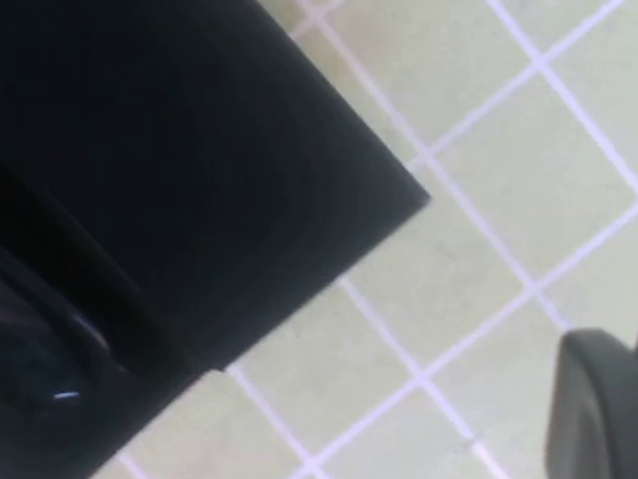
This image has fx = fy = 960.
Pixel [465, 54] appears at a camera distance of 29 centimeters.
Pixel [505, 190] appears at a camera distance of 30 centimeters.
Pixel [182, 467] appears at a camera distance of 29 centimeters.
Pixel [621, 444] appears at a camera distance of 9 centimeters.
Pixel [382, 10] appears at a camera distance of 29 centimeters.
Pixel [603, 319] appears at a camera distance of 30 centimeters.
